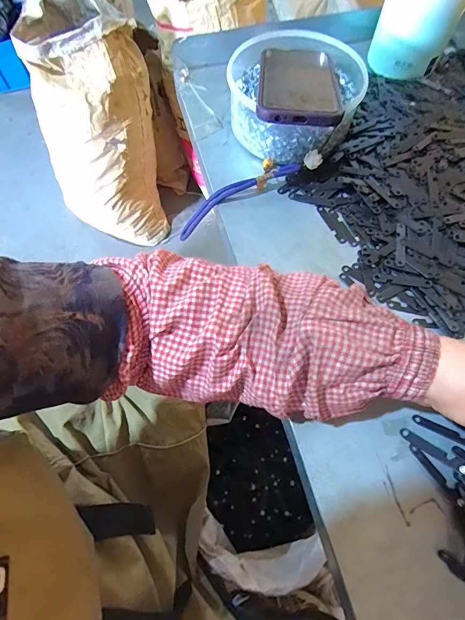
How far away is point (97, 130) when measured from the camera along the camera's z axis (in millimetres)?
1078

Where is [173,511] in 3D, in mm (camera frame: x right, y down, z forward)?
(-79, 271, 507)

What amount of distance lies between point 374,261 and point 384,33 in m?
0.323

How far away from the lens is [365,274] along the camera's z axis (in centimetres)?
36.7

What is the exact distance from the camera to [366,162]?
41.9 cm

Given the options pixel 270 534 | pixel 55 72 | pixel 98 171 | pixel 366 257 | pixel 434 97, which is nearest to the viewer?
pixel 366 257

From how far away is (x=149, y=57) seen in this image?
1.310 m

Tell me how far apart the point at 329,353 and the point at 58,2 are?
1472 mm

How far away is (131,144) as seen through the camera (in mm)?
1145

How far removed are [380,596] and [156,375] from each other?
0.218m

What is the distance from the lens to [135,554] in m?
0.380

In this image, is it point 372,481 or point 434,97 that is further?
point 434,97

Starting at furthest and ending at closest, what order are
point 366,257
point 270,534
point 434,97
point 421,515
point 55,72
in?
point 55,72 → point 270,534 → point 434,97 → point 366,257 → point 421,515

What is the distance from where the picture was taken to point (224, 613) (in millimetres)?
470

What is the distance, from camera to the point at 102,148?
3.663 ft

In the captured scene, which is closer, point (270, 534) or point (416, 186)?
point (416, 186)

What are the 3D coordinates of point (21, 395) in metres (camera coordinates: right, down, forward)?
(-0.126, 0.051, 0.223)

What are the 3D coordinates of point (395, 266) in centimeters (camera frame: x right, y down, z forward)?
(15.8, -4.2, 36.4)

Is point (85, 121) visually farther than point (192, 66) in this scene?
Yes

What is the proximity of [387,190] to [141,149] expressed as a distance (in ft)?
3.254

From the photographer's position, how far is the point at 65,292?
0.239 metres

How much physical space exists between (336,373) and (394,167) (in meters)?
0.283

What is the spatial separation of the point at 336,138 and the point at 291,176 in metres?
0.067
